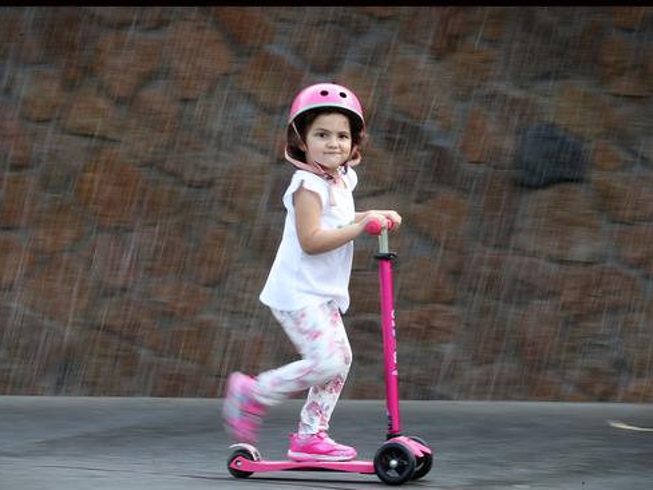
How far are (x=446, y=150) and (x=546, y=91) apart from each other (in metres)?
0.63

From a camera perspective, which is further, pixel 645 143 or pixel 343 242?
pixel 645 143

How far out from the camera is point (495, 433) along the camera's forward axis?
1389 cm

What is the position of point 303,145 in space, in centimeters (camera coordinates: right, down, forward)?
(-8, -36, 1155)

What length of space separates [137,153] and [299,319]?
18.4ft

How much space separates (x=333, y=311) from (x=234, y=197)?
5246 mm

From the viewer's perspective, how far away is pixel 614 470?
466 inches

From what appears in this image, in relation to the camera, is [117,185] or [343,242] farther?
[117,185]

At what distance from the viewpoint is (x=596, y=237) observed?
1648 cm

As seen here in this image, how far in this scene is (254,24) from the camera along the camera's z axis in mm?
17075

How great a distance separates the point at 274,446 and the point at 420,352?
129 inches

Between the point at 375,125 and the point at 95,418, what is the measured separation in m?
2.72

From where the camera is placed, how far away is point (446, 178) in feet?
54.5

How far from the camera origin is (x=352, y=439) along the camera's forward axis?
44.6 ft

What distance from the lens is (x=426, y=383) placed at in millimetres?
16302

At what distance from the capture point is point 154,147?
663 inches

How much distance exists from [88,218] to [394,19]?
1.93 m

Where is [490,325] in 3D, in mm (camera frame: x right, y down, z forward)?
(835, 413, 16383)

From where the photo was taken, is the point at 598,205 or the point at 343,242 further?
the point at 598,205

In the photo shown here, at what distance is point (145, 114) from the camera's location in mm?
16945

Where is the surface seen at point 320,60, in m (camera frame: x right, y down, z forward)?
(-0.03, -0.97, 16.94)
